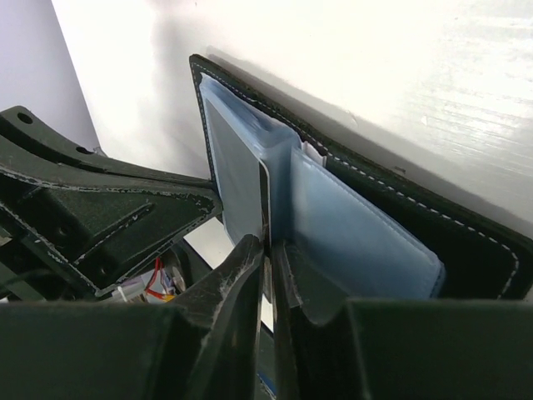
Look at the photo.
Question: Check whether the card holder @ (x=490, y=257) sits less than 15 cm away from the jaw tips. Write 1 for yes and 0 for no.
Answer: 1

